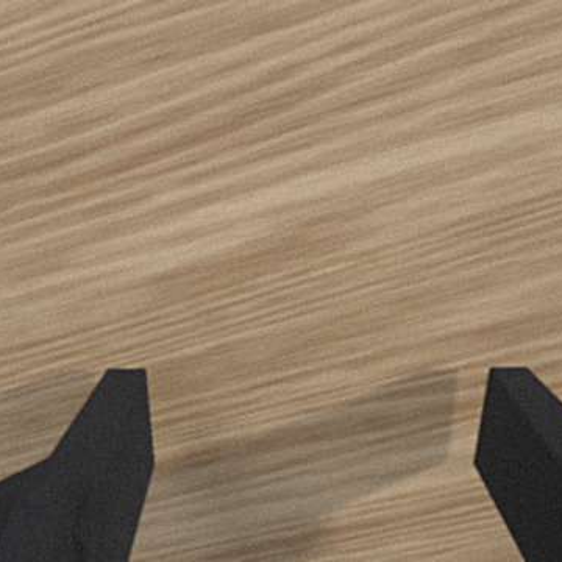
Along the gripper's own axes, pixel (3, 298) is offset from the fingertips by 6.0 cm to the left, 2.1 cm up and 1.0 cm forward.
